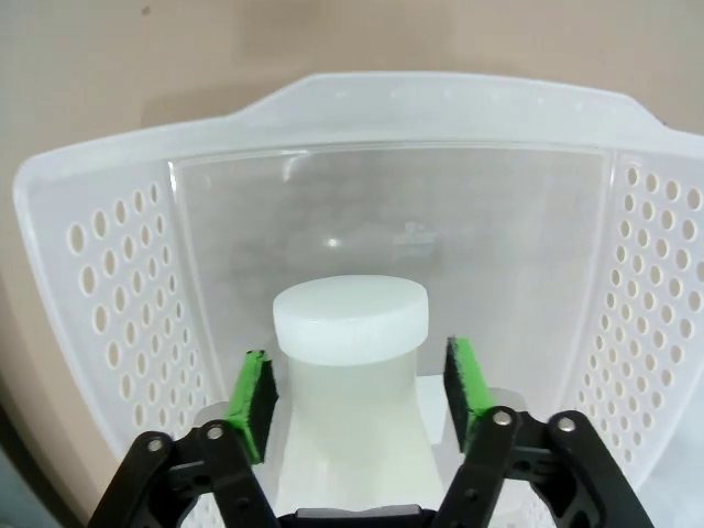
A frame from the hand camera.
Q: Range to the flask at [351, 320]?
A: Approximately 11.7 cm.
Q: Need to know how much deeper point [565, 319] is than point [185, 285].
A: Approximately 2.4 cm.
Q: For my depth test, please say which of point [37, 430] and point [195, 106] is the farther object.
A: Point [37, 430].
